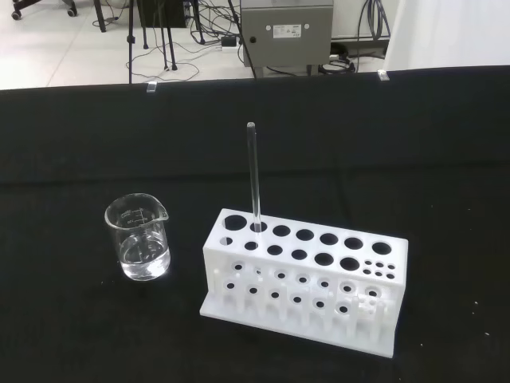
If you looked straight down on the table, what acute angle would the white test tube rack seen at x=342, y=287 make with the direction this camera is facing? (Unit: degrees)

73

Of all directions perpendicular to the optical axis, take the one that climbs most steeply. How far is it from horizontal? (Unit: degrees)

50

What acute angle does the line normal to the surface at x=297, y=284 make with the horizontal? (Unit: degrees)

2

